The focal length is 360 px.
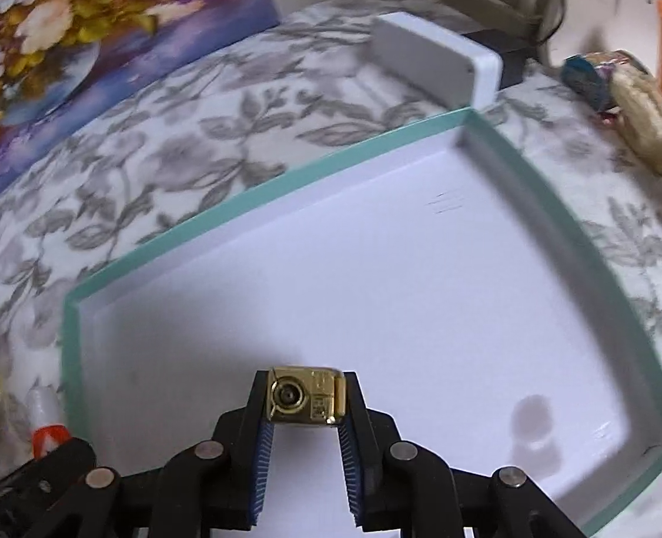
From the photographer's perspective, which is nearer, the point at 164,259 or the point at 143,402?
the point at 143,402

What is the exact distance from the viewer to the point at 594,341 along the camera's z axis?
0.505ft

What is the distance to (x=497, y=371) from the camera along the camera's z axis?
0.157 meters

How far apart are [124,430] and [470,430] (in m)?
0.187

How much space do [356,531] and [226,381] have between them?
10.1 centimetres

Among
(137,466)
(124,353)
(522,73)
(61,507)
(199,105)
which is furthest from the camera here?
(199,105)

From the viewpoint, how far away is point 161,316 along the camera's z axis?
7.86 inches

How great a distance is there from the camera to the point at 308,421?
0.092 meters

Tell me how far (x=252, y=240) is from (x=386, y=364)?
107 mm

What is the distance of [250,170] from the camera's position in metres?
0.244

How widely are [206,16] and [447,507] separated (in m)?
0.445

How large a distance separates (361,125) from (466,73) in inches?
3.40

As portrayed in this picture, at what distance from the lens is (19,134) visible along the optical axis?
0.990ft

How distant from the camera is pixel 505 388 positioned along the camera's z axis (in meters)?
0.153

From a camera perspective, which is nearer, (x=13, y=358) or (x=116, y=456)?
(x=116, y=456)

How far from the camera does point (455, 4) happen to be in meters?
0.383

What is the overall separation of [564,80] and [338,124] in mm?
220

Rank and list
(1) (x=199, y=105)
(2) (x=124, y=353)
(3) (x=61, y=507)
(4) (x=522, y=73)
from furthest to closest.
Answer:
1. (1) (x=199, y=105)
2. (4) (x=522, y=73)
3. (2) (x=124, y=353)
4. (3) (x=61, y=507)

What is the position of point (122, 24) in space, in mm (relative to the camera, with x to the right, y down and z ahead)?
(-218, -272, 279)

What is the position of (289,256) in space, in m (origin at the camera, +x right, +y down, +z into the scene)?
(-0.023, -0.007, 0.204)

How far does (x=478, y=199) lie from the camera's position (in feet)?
0.665

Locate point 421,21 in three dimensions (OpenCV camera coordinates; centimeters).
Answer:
(7.7, -20.0, 23.6)
